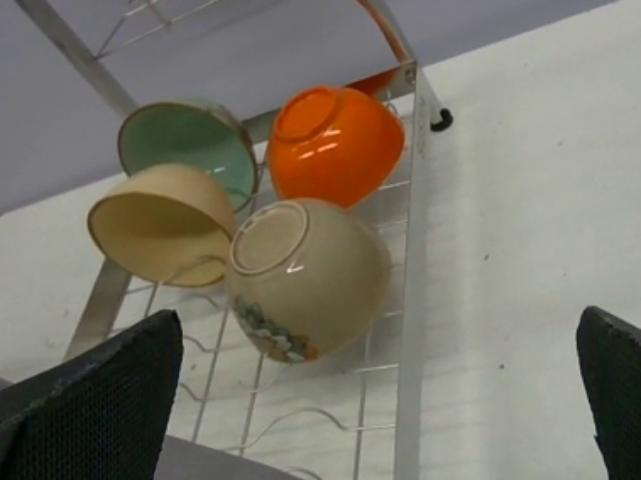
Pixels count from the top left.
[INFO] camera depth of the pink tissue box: no pink tissue box in this image
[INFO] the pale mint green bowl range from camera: 55.3 cm
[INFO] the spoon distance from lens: can't see any spoon
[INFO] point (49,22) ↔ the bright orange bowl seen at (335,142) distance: 25.2 cm
